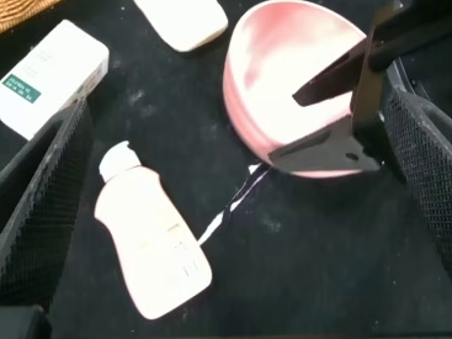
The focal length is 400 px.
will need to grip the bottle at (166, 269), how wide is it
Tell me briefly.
Width-wise, the bottle at (166, 269) comes in at 46 mm.

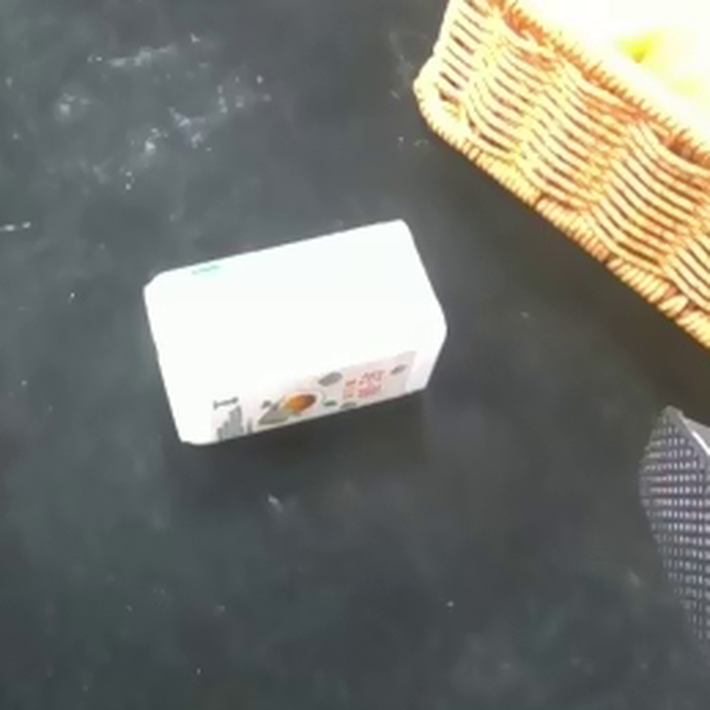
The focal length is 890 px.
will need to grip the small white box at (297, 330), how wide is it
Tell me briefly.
Width-wise, the small white box at (297, 330) comes in at 51 mm.

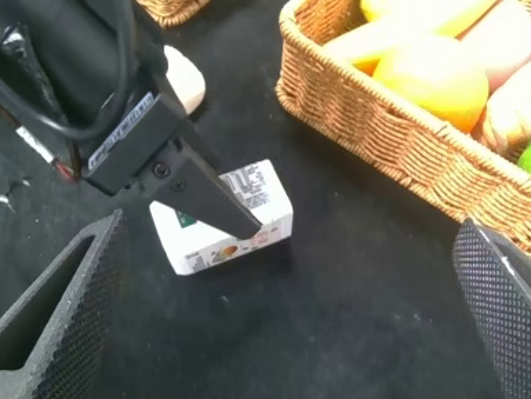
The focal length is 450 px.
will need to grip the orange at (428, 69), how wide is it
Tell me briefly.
Width-wise, the orange at (428, 69) comes in at 66 mm.

